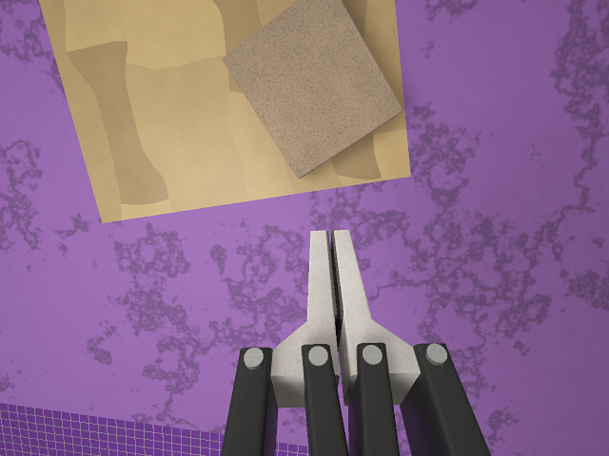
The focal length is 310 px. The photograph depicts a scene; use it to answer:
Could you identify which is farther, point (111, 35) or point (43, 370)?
point (43, 370)

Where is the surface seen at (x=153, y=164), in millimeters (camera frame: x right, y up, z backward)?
(-144, 60, -293)

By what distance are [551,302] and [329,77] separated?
0.29 metres

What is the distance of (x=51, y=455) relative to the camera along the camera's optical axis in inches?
55.05

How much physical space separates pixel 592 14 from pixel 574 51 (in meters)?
0.03

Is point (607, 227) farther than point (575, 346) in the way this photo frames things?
No

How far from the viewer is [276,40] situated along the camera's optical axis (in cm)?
23.0

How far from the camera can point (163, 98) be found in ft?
0.92

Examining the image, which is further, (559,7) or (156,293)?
(156,293)

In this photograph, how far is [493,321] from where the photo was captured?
0.30m

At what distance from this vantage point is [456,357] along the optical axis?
30.8 centimetres

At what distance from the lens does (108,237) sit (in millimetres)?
312

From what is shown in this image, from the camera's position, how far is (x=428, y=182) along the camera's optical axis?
276 millimetres

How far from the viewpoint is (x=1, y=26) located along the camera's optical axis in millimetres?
279

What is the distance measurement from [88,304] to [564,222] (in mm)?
476

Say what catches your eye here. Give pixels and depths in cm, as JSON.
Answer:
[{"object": "box", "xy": [313, 83], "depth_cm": 23.4}]

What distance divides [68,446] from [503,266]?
1.91 meters

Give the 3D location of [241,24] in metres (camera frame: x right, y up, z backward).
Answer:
(-0.054, 0.175, -0.263)
